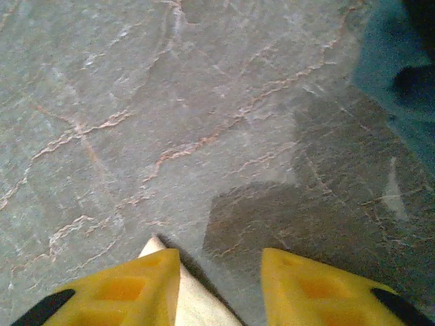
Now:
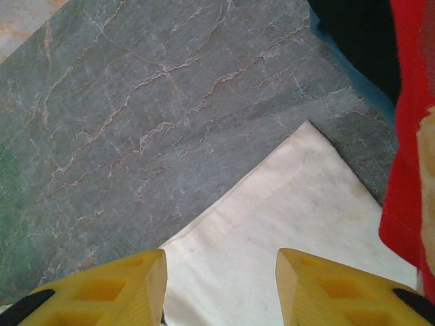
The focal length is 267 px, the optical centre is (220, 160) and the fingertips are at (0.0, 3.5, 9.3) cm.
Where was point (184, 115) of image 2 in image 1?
[114, 209]
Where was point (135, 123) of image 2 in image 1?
[41, 213]
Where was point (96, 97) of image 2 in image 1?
out of view
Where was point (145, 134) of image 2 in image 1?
[57, 231]
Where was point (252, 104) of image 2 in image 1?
[229, 204]
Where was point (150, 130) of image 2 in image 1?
[64, 227]
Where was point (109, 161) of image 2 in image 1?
[9, 266]
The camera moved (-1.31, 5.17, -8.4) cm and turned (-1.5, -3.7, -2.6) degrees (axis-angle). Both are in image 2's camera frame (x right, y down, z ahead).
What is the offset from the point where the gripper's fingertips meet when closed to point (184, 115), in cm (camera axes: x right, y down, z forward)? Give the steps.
Match in image 1: (114, 209)
Lens distortion: small
Corrected for the turn = (114, 209) rotated by (1.5, 3.7, 2.6) degrees = (132, 196)
Shift in y = 196 − 115 = 81 px
Pixels from centre = 196 − 160 = 36 px
Depth = (focal length × move down − pixels from centre × move ahead) / shift = (267 × 5.17 − 36 × (-8.4)) / 81 = (1380.39 − (-302.4)) / 81 = 1682.79 / 81 = 20.8 cm
Right of the camera = (x − centre x) × depth / focal length = (184 − 220) × 20.8 / 267 = -2.8 cm
Down from the camera = (y − centre y) × depth / focal length = (115 − 160) × 20.8 / 267 = -3.5 cm
From the fingertips = (right, down, depth) − fingertips = (-2.8, -3.5, 20.8) − (0.0, 3.5, 9.3) = (-2.8, -7.0, 11.5) cm
Between the fingers? no
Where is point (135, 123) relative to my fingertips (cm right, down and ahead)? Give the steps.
Match in image 1: (41, 213)
Lens distortion: small
Corrected for the turn = (41, 213) rotated by (1.5, 3.7, 2.6) degrees = (64, 196)
Shift in y = 196 − 123 = 73 px
Pixels from centre = 196 − 160 = 36 px
Depth = (focal length × move down − pixels from centre × move ahead) / shift = (267 × 5.17 − 36 × (-8.4)) / 73 = (1380.39 − (-302.4)) / 73 = 1682.79 / 73 = 23.1 cm
Right of the camera = (x − centre x) × depth / focal length = (135 − 220) × 23.1 / 267 = -7.4 cm
Down from the camera = (y − centre y) × depth / focal length = (123 − 160) × 23.1 / 267 = -3.2 cm
From the fingertips = (right, down, depth) − fingertips = (-7.4, -3.2, 23.1) − (0.0, 3.5, 9.3) = (-7.4, -6.7, 13.8) cm
Between the fingers? no
